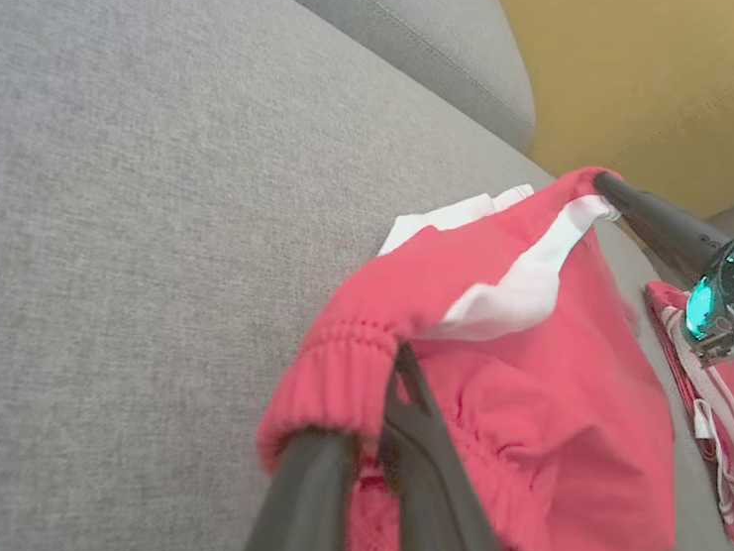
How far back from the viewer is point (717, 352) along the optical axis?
0.769 feet

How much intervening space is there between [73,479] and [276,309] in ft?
0.245

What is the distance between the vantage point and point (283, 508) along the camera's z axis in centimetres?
6.1

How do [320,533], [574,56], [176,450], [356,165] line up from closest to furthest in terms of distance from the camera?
[320,533] → [176,450] → [356,165] → [574,56]

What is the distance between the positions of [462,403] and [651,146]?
0.677m

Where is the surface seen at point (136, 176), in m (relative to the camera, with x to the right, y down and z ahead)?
(-0.070, -0.030, 0.149)

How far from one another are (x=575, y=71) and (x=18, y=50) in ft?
2.498

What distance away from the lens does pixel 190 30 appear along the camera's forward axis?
0.663 feet

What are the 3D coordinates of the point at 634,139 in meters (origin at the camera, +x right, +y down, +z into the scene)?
(0.362, -0.184, 0.660)

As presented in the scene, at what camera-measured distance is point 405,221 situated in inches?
8.82

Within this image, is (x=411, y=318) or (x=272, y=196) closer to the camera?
(x=411, y=318)

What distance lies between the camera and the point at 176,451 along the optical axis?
120mm

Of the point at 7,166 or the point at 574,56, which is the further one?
the point at 574,56

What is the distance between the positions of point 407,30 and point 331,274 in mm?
427

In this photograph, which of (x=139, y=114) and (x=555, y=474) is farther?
(x=139, y=114)

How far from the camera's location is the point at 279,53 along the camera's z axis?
241mm

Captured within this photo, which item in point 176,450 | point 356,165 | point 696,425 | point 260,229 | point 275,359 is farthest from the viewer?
point 696,425

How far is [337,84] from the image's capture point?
0.862 feet

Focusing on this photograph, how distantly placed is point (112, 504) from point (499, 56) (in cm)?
67.1

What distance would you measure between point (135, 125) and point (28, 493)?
11.2 centimetres

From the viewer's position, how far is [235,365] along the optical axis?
0.141m

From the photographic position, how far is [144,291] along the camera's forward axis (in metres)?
0.133

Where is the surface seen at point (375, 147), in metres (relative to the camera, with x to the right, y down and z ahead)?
(0.005, -0.066, 0.253)
